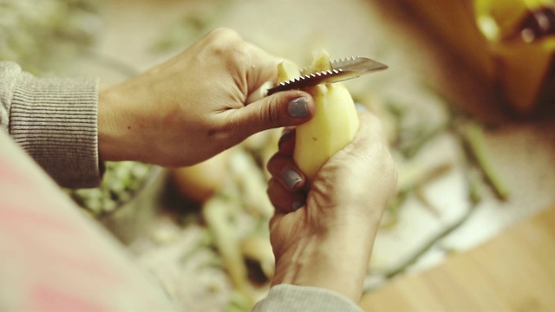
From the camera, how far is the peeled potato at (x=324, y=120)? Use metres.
0.495 meters.

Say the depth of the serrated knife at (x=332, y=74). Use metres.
0.469 meters.

